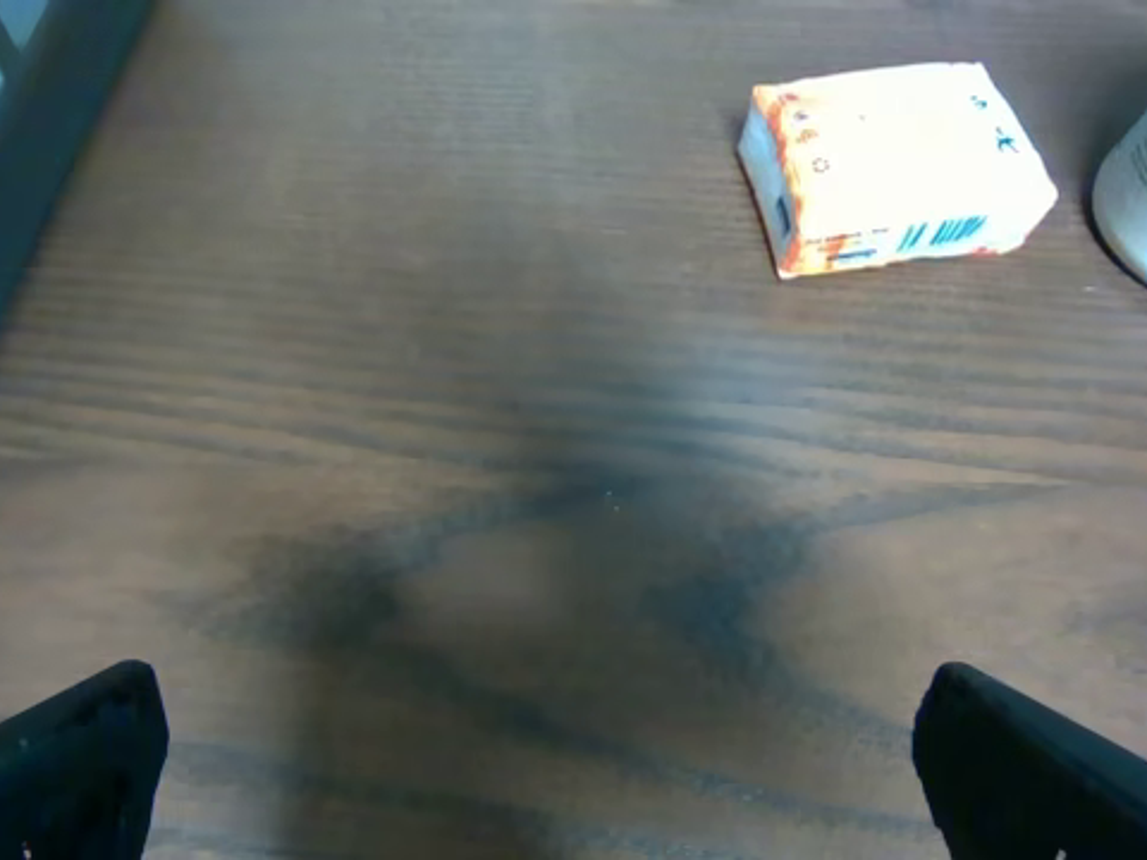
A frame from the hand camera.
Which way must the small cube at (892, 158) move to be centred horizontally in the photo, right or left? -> left
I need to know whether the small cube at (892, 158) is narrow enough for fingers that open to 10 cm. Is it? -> yes
